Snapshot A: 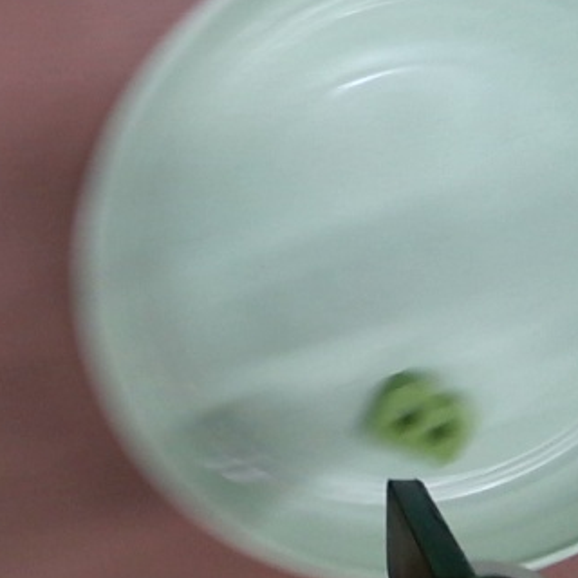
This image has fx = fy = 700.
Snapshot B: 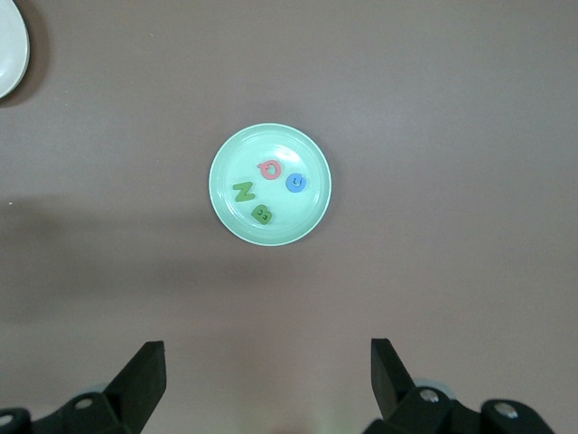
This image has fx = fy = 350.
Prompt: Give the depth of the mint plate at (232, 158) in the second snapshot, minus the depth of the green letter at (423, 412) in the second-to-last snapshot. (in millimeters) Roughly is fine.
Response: 352

